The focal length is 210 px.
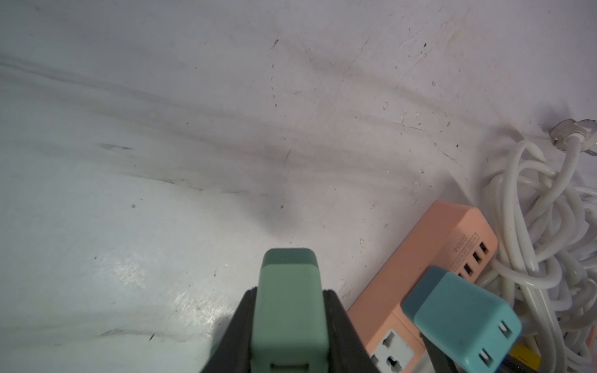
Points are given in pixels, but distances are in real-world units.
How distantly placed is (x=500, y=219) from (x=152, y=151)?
267 millimetres

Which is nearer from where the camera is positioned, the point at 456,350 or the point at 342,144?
the point at 456,350

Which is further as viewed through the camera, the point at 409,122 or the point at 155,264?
the point at 409,122

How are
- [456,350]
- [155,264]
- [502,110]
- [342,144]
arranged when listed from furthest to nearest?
1. [502,110]
2. [342,144]
3. [155,264]
4. [456,350]

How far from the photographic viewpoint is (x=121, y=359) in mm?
133

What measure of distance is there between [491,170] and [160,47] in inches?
11.75

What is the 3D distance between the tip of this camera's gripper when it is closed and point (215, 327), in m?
0.088

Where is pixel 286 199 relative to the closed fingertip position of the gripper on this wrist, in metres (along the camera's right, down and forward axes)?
(-0.006, -0.040, 0.058)

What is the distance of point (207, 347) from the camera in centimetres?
14.7

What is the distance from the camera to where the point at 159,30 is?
0.411 ft

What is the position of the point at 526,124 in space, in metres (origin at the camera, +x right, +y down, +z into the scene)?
(0.244, -0.058, 0.219)

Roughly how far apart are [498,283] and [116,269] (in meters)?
0.288

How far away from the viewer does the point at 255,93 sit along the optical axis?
14.2cm

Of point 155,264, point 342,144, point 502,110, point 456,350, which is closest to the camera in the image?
point 456,350

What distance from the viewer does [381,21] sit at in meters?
0.164

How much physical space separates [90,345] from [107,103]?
5.44 inches

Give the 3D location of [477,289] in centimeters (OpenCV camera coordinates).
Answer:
(11.1, 5.9, 12.5)

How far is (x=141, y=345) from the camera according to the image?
13.6cm

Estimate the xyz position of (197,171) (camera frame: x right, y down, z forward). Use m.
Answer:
(-0.062, -0.008, 0.137)

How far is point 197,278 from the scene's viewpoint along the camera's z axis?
142 mm

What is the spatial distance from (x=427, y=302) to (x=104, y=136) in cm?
22.3

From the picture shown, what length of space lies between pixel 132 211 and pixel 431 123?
0.236 metres

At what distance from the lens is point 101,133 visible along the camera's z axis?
0.121 meters

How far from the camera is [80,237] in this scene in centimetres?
12.2

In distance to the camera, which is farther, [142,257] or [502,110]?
[502,110]

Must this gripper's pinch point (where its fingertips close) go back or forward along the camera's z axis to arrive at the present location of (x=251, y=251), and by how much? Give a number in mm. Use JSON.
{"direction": "forward", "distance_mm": 55}

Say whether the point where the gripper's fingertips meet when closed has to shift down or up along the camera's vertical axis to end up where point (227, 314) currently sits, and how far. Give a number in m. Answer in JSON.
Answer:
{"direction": "down", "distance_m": 0.037}
